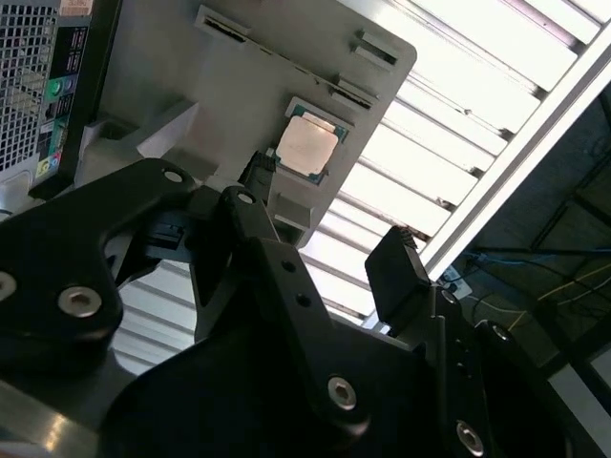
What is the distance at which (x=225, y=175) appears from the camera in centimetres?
34.3

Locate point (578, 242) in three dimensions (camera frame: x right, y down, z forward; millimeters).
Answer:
(924, 56, 1261)

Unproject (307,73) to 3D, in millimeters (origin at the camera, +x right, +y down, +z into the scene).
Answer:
(3, -120, 297)

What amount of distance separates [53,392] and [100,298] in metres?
0.01

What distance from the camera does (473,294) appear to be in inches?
54.92

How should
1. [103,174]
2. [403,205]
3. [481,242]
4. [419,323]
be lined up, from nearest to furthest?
[419,323]
[103,174]
[403,205]
[481,242]

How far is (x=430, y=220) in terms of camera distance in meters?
0.37

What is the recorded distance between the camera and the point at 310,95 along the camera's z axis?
30.8 centimetres

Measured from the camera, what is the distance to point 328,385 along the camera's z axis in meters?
0.06

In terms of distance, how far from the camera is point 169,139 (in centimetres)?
27.5

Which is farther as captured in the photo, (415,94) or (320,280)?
(320,280)

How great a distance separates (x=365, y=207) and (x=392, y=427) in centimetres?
30.3

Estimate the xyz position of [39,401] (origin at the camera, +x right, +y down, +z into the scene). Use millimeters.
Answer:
(-37, 25, 53)

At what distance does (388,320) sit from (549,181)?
4.323 feet

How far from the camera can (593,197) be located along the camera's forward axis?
1184 millimetres

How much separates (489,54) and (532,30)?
3.4 centimetres

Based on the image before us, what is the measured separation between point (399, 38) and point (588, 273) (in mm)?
1431

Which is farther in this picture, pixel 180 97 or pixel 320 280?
pixel 320 280

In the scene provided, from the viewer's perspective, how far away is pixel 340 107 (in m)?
0.31

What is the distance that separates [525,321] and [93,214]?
1683 millimetres

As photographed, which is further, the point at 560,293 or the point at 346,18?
the point at 560,293

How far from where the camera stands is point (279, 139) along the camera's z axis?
32.6 centimetres

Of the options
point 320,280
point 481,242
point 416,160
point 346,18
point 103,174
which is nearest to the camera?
point 103,174
